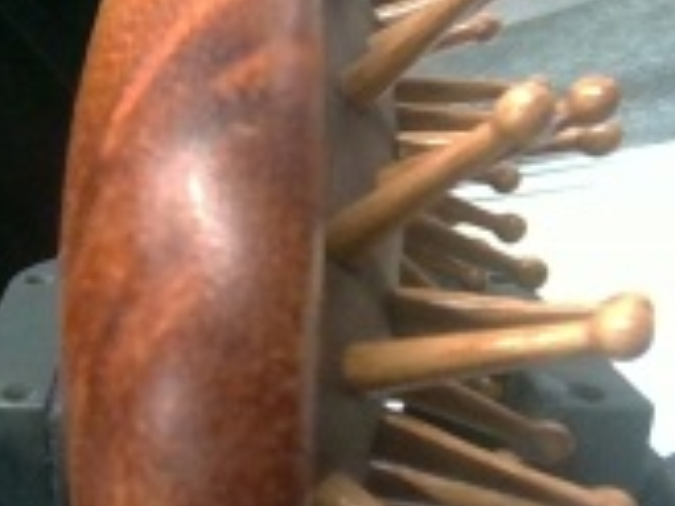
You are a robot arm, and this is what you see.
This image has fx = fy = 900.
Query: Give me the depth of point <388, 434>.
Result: around 81 mm
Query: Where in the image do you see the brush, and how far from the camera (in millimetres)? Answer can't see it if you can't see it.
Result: <191, 302>, 61 mm
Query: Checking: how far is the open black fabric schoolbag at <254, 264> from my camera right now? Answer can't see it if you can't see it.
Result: can't see it
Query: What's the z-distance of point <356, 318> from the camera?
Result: around 76 mm
